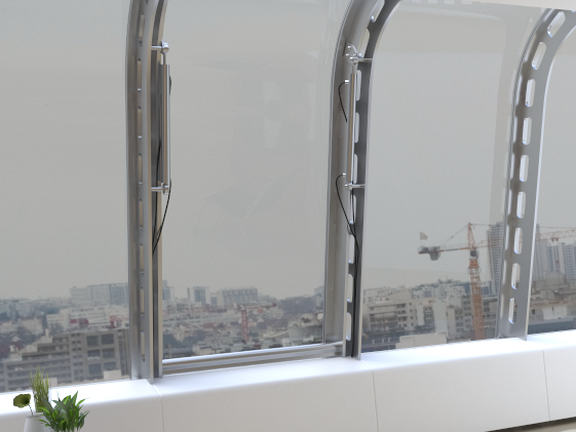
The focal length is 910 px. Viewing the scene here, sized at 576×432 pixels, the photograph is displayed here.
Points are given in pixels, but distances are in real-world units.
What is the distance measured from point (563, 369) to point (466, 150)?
1932 millimetres

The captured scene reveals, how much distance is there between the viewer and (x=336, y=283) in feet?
22.2

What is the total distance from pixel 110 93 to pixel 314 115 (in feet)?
4.71

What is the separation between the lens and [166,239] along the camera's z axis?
6320mm

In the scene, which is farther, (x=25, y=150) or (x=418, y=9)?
(x=418, y=9)

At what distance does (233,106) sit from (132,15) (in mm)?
907

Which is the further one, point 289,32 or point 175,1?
point 289,32

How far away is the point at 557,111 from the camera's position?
7.42 metres

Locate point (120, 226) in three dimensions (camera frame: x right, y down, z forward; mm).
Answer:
(-1102, 74, 6187)

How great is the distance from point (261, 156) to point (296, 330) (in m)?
1.33

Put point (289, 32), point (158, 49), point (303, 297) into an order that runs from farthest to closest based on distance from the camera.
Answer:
point (303, 297) > point (289, 32) > point (158, 49)

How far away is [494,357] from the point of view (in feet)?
22.6

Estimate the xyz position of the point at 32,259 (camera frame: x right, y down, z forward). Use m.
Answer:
(-1.63, 0.28, 6.00)

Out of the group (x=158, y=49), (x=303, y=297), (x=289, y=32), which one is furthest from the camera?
(x=303, y=297)

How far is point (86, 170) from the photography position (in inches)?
238

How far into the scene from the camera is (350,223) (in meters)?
6.71

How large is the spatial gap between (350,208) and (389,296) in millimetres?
907

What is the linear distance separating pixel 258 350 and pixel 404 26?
2.55 m

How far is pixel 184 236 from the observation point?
20.9 ft

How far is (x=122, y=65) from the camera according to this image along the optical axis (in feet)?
19.8

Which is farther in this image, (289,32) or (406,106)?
(406,106)

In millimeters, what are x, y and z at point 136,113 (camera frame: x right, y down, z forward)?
(-973, -657, 6083)

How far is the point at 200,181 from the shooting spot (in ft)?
20.9
